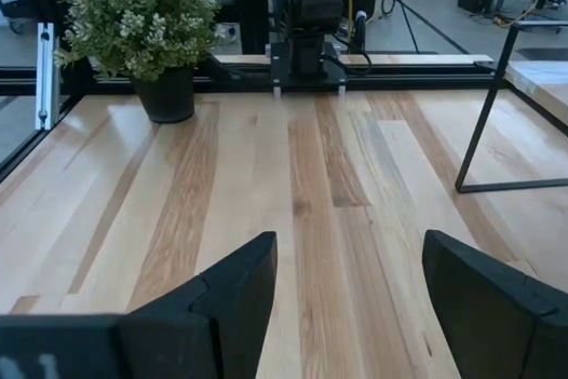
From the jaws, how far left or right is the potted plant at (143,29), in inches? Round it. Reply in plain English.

Laterally, the potted plant at (143,29) lies away from the gripper tips by 8 in left.

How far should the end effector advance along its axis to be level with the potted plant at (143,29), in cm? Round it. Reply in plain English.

Measured along the approach axis, the fingertips are short of the potted plant at (143,29) by 32 cm.

